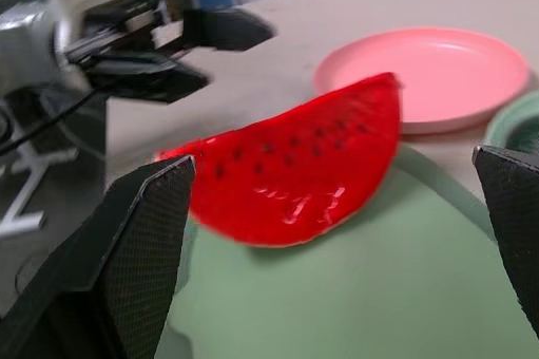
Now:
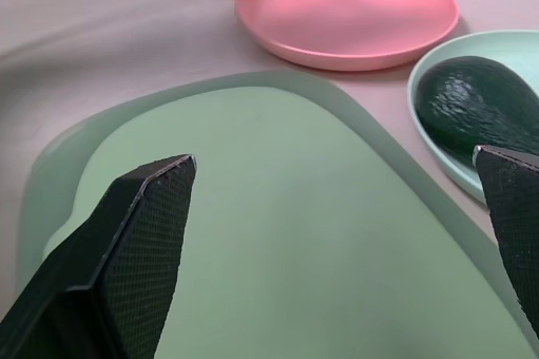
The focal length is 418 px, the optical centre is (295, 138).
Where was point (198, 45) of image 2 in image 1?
hidden
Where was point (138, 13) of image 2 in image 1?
[229, 91]
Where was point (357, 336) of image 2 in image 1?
out of view
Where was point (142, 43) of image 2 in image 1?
[235, 118]
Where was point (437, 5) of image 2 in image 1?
[506, 64]
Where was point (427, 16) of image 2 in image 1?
[498, 75]
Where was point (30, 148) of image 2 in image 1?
hidden
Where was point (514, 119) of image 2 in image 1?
out of view
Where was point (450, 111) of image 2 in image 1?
hidden
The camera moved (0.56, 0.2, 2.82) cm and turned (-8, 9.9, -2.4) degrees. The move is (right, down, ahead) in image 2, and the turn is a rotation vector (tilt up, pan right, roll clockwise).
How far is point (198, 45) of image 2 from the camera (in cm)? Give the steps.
Same point in image 1: hidden, so can't triangulate
Depth by eye ≈ 34.7 cm
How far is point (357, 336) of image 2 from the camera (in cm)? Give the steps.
Same point in image 1: out of view, so can't triangulate
Depth by eye ≈ 16.8 cm
